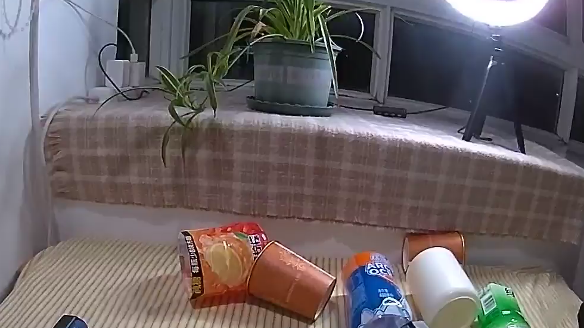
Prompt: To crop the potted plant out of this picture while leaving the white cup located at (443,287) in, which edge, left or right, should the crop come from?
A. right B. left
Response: B

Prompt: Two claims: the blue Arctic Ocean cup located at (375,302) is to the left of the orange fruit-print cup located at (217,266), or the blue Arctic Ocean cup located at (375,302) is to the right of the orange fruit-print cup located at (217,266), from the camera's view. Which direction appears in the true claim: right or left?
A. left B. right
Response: B

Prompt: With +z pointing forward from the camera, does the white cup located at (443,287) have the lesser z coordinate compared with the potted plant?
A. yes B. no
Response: A

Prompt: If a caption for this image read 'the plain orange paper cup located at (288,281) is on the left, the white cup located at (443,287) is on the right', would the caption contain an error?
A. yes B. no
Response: B

